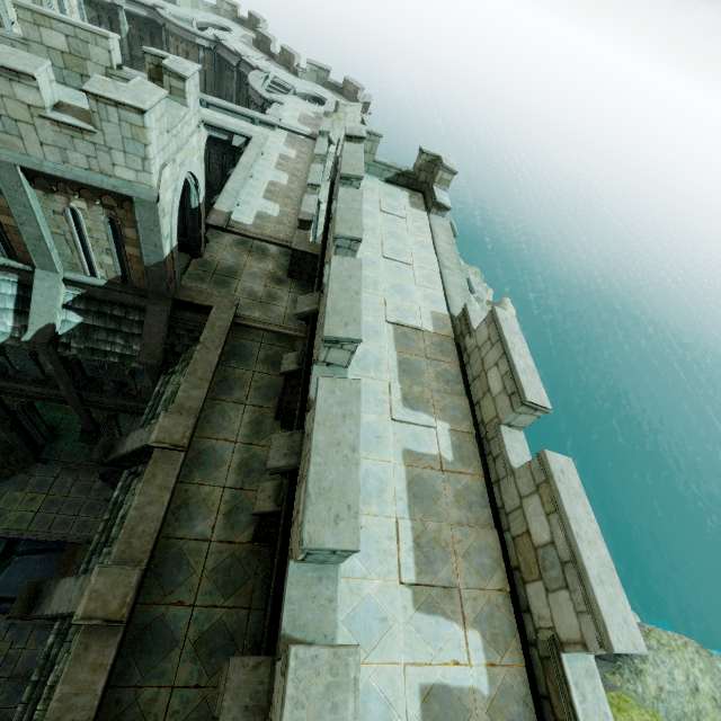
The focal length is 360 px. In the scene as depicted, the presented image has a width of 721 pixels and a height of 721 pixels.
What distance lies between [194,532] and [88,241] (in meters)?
8.78

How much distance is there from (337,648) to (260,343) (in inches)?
421

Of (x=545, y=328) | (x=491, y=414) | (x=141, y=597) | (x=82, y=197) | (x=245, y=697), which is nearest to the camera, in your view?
(x=245, y=697)

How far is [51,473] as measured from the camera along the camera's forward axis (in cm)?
1731

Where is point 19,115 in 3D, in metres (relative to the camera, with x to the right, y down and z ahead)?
(-7.55, -5.43, 7.98)

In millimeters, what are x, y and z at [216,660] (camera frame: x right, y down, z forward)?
(-2945, 6155, 7391)

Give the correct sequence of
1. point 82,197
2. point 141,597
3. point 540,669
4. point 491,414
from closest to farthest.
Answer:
1. point 540,669
2. point 491,414
3. point 141,597
4. point 82,197

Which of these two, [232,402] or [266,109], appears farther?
[266,109]

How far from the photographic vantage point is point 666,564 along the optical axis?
45469mm

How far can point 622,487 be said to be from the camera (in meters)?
48.9

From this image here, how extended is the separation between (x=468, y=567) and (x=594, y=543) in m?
1.73

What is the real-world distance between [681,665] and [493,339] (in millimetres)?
11200

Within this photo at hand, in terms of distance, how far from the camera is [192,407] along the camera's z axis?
989cm

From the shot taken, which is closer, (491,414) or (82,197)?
(491,414)

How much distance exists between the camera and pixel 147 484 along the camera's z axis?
8391 mm

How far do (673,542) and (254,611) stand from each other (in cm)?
6082

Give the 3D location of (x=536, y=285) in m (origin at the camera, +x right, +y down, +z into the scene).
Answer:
(36.13, -15.35, 73.88)

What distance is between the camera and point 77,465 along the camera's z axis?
17766 millimetres

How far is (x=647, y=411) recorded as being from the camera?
178ft

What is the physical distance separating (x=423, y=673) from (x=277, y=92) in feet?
127

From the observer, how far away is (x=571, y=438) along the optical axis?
159ft

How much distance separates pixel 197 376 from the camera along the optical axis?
414 inches
